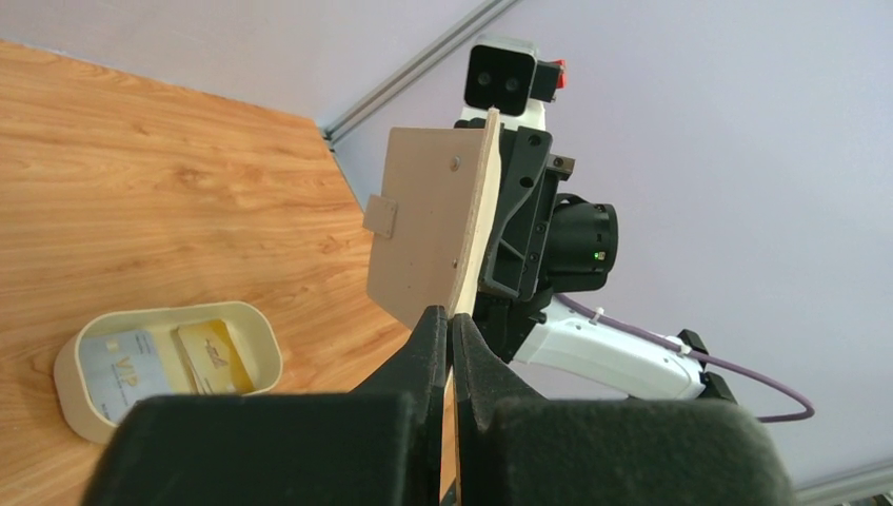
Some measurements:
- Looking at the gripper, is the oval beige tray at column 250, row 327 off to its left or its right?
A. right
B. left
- B
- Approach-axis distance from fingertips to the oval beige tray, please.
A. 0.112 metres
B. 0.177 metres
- B
